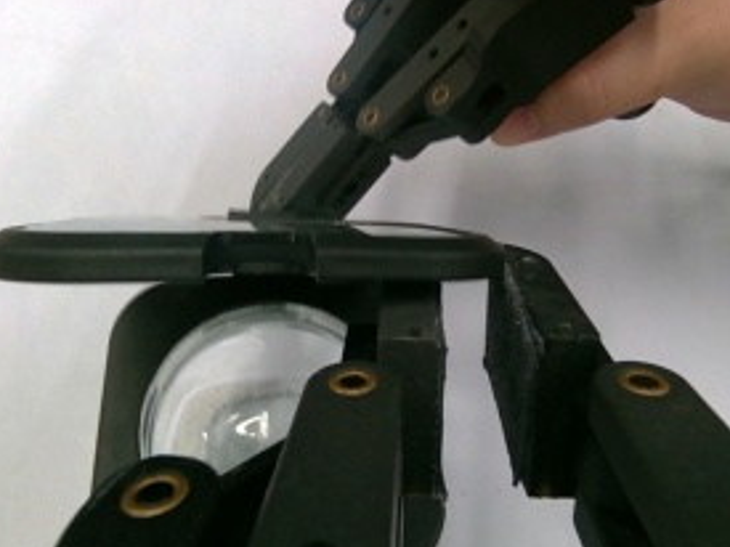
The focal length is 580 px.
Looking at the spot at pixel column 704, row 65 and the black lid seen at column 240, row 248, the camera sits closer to the black lid seen at column 240, row 248.
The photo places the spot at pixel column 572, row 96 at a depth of 0.156 m.
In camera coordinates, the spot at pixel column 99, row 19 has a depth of 0.291 m.
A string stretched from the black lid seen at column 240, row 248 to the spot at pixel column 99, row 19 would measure 0.258 m.
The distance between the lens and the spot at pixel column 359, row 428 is 0.065 m.
